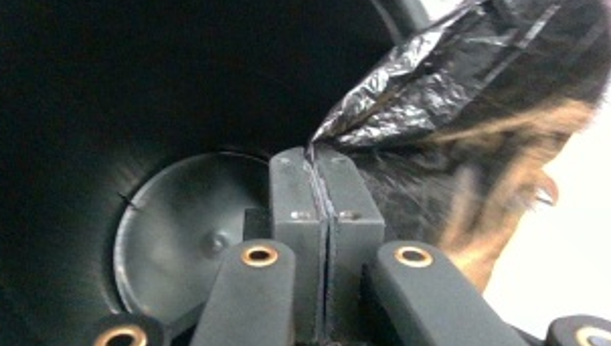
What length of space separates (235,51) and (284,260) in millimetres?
217

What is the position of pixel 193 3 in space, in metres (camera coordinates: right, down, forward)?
(-0.065, -0.099, 0.247)

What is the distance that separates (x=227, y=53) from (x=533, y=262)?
33.0 cm

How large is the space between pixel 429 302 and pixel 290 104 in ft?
0.742

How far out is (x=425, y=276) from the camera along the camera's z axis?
0.073m

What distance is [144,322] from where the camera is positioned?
0.198 ft

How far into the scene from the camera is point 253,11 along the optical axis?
0.815 feet

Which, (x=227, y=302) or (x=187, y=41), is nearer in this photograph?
(x=227, y=302)

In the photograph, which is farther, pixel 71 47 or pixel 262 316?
pixel 71 47

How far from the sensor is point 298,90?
27.4 cm

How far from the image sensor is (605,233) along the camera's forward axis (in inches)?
16.92

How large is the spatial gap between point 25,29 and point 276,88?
0.146 meters

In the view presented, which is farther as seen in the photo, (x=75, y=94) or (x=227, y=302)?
(x=75, y=94)

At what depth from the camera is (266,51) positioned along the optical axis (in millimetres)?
265

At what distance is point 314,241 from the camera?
0.087 metres

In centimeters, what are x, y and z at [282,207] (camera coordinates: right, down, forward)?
(-0.5, 0.7, 9.0)

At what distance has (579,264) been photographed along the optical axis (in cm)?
41.7

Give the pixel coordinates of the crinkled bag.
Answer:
(488, 69)
